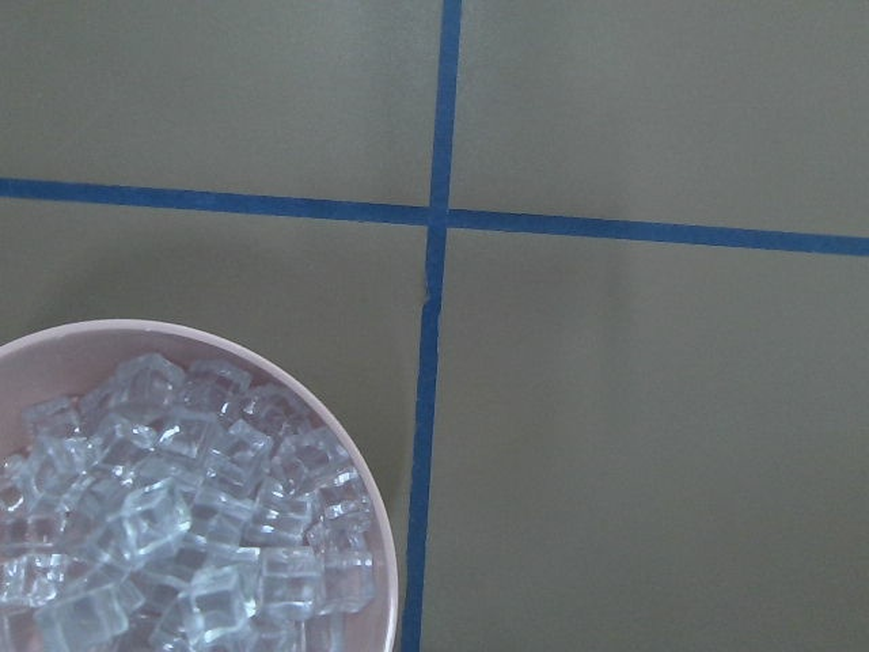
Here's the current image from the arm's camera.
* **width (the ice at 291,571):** 2.7 centimetres
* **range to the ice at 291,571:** 26.8 centimetres
